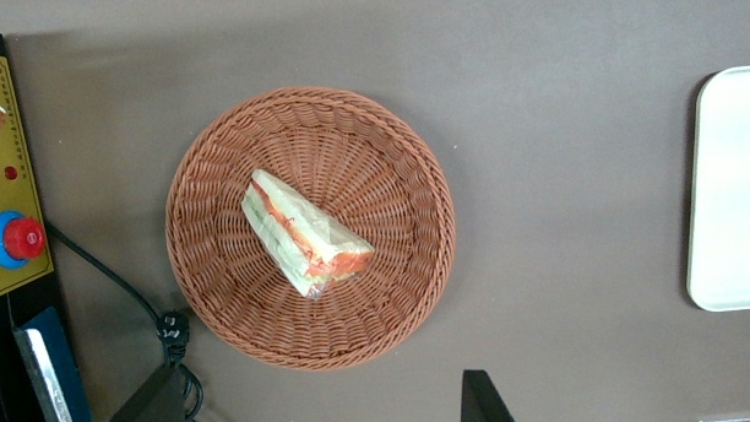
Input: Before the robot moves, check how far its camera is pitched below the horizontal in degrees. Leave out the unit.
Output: 80
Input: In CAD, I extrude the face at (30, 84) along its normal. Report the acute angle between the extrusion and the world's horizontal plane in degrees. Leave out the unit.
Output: 90
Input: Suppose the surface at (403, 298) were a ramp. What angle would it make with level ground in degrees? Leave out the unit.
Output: 59
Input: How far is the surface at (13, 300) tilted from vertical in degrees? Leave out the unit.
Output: 5
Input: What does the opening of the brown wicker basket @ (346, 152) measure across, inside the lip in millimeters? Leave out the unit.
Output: 273
